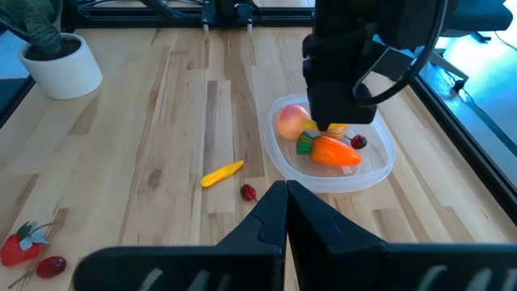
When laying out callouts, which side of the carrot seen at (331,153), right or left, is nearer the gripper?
Left

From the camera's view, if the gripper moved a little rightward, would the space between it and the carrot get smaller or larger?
Smaller

